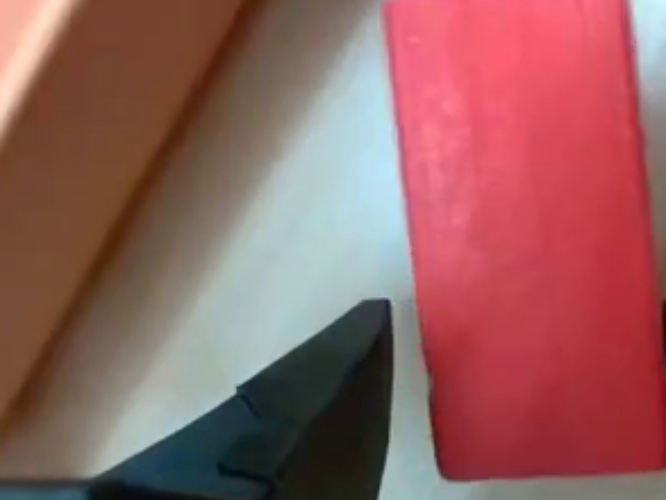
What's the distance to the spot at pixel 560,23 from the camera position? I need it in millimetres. 81 mm
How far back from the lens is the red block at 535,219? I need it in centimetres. 8.4 cm
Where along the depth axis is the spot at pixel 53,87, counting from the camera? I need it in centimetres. 8.3 cm
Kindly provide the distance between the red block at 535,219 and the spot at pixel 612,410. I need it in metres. 0.024 m
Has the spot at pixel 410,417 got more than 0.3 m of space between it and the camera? No
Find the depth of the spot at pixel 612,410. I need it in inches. 3.3 in
